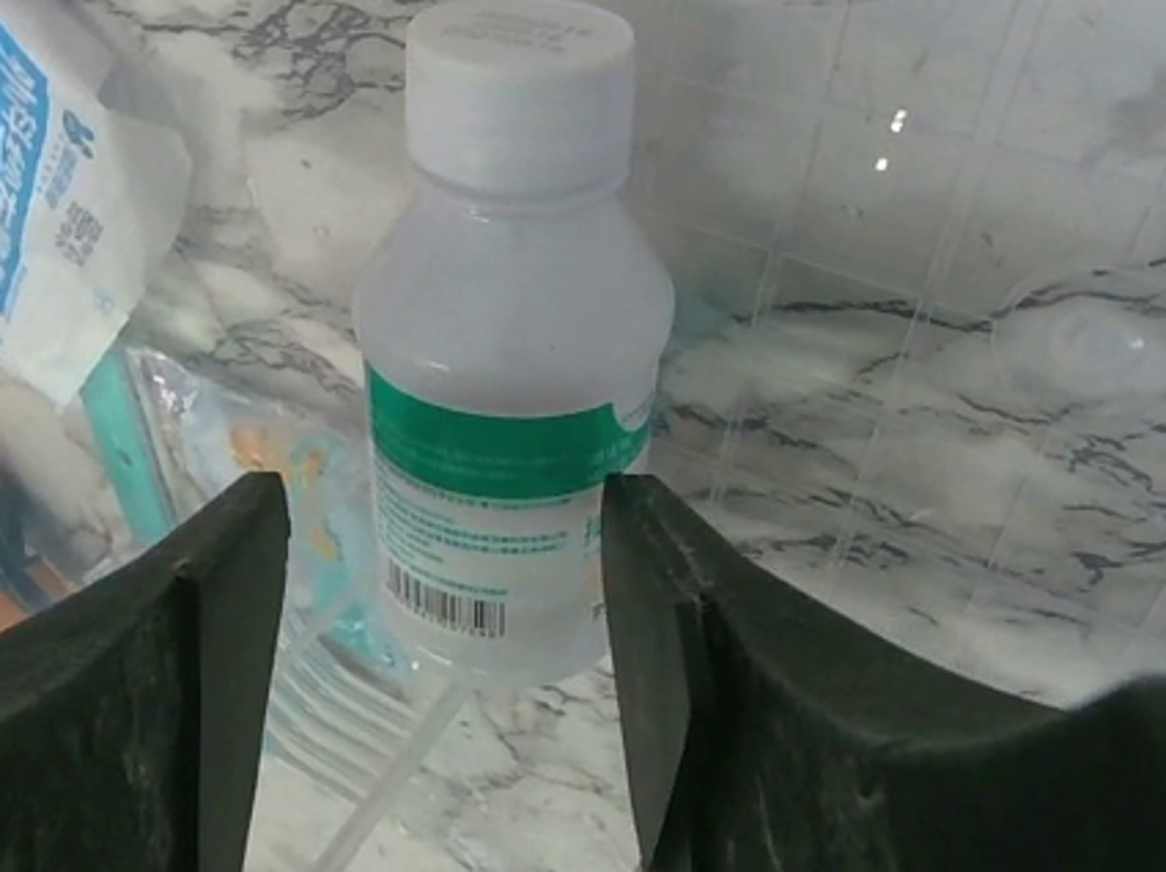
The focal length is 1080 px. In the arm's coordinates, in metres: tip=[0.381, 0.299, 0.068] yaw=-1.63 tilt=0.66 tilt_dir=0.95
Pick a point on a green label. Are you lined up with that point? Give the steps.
Green label: at (495, 445)
Going straight down, the gripper lands at: (444, 488)
Offset right in the image ~ 0.007 m
Offset up in the image ~ 0.009 m
Image right, in the arm's axes = (cos(yaw), sin(yaw)) = (cos(-1.63), sin(-1.63)) = (-0.059, -0.998)
Image up, in the arm's axes = (-sin(yaw), cos(yaw)) = (0.998, -0.059)
Move = offset right * image right + offset up * image up = 0.007 * (-0.059, -0.998) + 0.009 * (0.998, -0.059) = (0.009, -0.008) m
Target = tip + move = (0.381, 0.299) + (0.009, -0.008) = (0.390, 0.291) m
Distance to move = sqrt(0.009**2 + (-0.008)**2) = 0.012 m
Lined up (within 0.02 m)? 0.012 < 0.02, so yes
